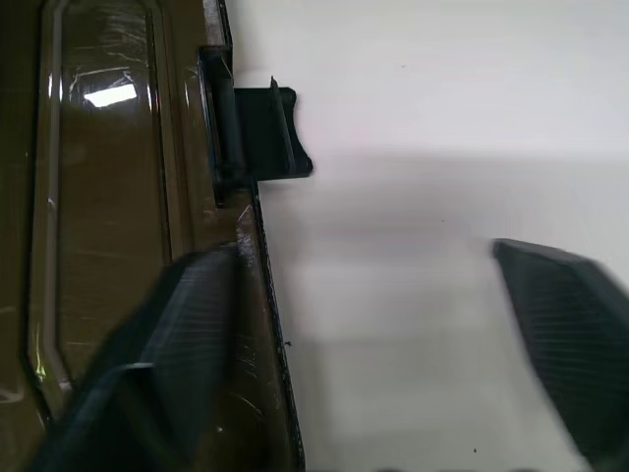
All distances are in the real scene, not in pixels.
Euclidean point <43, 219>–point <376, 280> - 9.0 centimetres.
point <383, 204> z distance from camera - 12.0 centimetres.
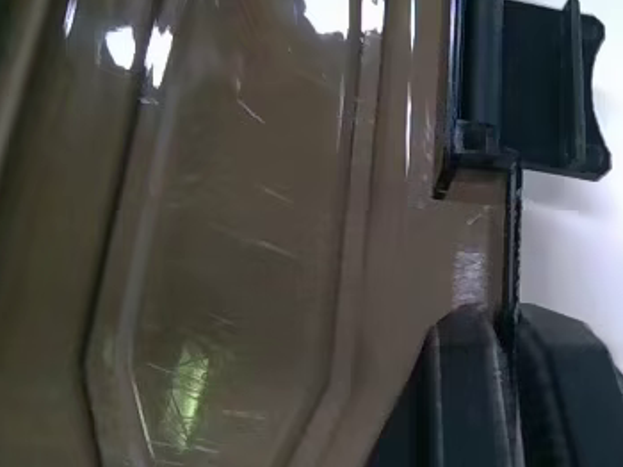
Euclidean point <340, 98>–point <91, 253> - 5.4 centimetres.
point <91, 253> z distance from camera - 12.3 centimetres.
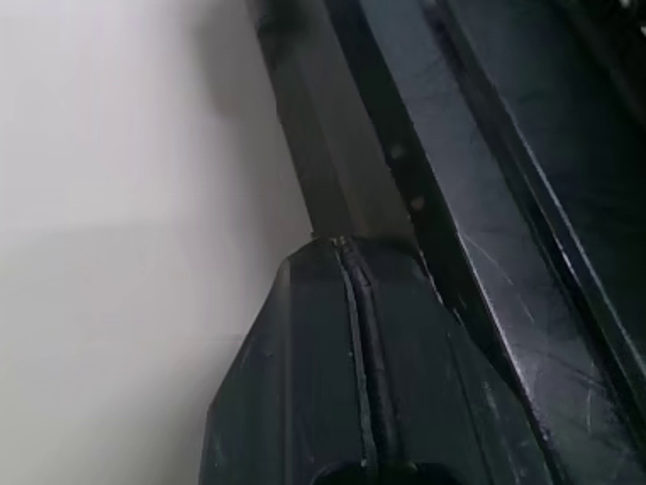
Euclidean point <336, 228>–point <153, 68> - 5.1 centimetres.
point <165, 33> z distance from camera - 13.5 centimetres.
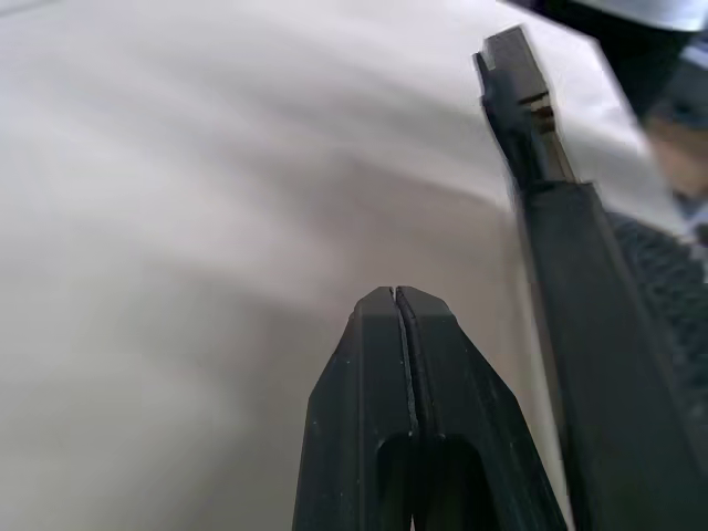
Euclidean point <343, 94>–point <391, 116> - 2.9 centimetres.
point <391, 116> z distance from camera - 24.3 centimetres.
